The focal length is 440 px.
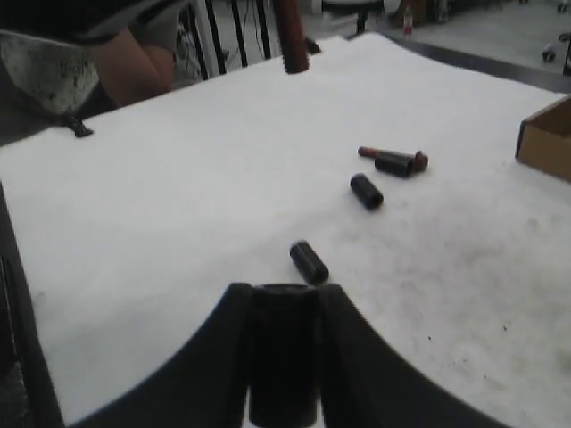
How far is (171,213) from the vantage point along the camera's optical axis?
428 mm

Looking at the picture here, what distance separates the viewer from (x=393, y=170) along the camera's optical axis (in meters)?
0.435

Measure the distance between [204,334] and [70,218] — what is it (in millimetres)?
408

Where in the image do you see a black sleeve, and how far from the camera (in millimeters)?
[283,366], 104 millimeters

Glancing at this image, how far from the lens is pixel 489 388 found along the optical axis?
251mm

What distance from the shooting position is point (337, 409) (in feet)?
0.288

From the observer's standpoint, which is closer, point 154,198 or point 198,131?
point 154,198

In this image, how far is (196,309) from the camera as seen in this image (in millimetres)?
324

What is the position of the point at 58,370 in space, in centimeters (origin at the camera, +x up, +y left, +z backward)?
(-11.8, 15.3, -29.4)

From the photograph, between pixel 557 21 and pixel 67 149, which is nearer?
pixel 67 149

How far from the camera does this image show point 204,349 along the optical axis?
8.2 centimetres

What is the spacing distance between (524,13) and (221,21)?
223.0cm

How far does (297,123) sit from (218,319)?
48.0 centimetres

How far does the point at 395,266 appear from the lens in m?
0.336

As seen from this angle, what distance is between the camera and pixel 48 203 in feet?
1.539

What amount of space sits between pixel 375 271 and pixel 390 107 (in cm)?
29.4

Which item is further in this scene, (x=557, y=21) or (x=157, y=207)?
(x=557, y=21)

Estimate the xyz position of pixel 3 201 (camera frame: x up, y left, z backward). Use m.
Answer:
(-0.009, 0.310, -0.481)
